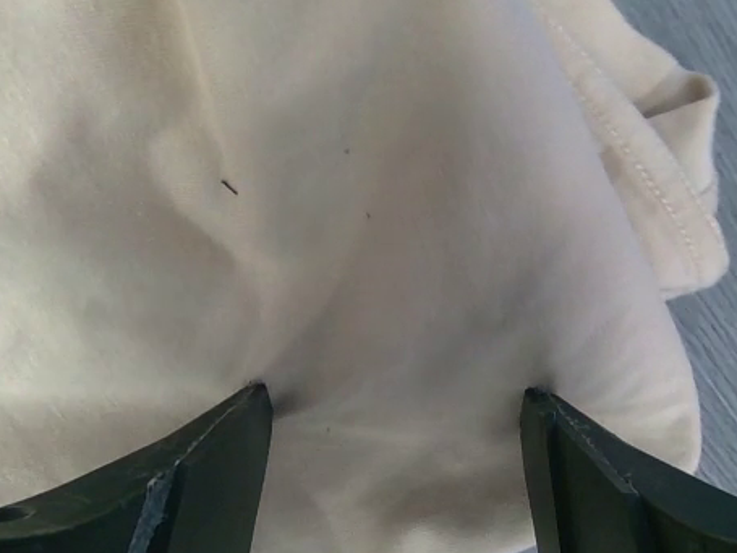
The side offset from the fingertips to the tan cloth located at x=426, y=248 works out to 0.6cm to the right.
The approach-axis offset between the TCP and the tan cloth located at x=426, y=248 is 1.3cm.
